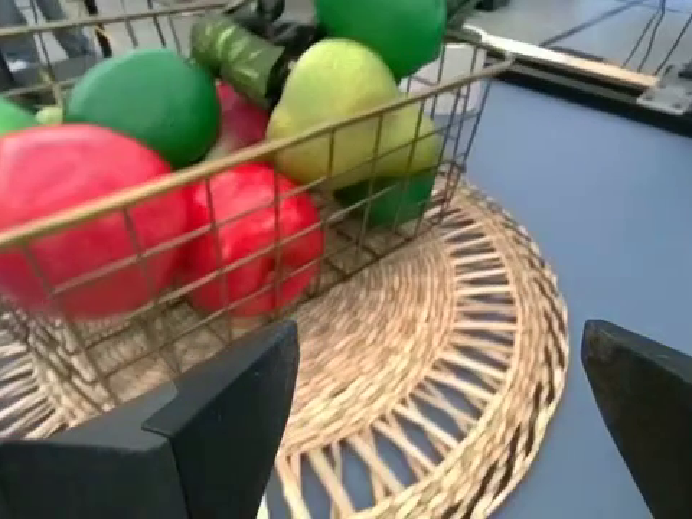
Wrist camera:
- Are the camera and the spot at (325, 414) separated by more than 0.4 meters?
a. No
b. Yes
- a
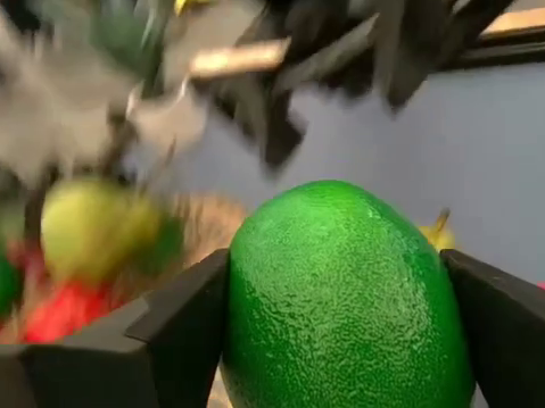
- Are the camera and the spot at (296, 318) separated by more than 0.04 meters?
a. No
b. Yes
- b
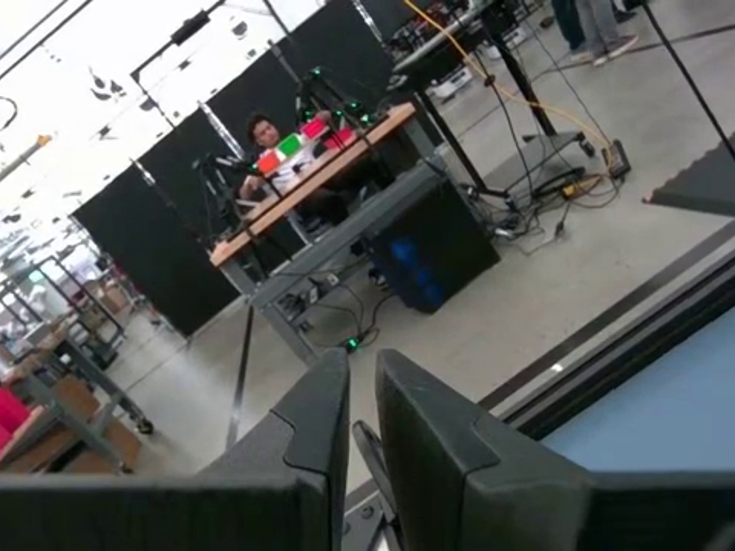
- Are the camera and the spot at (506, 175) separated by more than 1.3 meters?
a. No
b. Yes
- b
